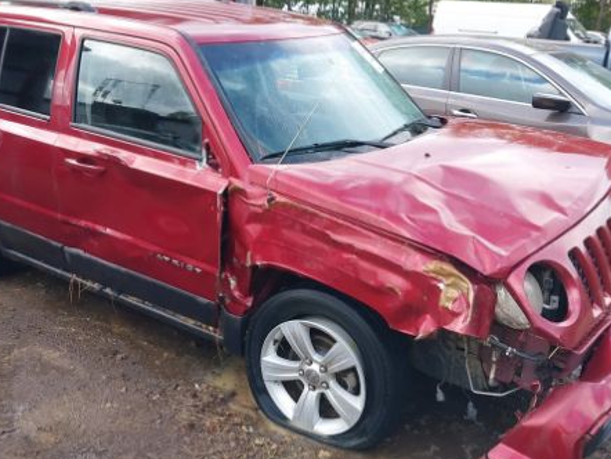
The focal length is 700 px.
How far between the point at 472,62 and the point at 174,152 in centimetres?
399

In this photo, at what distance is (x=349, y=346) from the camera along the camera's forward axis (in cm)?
297

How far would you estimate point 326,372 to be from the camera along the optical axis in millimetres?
3097

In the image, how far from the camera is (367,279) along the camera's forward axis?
2755 mm

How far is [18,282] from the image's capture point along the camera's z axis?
490 cm

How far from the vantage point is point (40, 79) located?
3.97 metres

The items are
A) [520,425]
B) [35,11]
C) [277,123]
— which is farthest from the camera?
[35,11]

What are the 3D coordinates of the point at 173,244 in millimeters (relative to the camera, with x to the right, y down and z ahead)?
(-646, 71, 3433)

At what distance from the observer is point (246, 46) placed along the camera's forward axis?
11.7 ft

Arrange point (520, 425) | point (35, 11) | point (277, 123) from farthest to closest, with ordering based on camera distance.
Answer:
point (35, 11) > point (277, 123) > point (520, 425)

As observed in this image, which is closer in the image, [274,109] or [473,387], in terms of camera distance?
[473,387]

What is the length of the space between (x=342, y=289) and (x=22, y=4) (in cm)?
298

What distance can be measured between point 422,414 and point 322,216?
1.28 m

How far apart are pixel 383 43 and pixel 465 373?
498cm

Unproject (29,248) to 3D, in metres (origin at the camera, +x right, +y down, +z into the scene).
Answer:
(-1.69, 0.11, 4.29)

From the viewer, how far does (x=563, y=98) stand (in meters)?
5.79

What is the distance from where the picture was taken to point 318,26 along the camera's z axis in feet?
13.7

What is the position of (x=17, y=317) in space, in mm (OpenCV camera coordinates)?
(-1821, 554, 4425)

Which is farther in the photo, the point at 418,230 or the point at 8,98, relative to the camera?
the point at 8,98

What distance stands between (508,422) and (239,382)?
1374 millimetres

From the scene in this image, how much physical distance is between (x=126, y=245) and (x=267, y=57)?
1219 mm

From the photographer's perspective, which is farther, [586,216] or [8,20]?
[8,20]

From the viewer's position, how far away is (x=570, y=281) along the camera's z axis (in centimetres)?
268
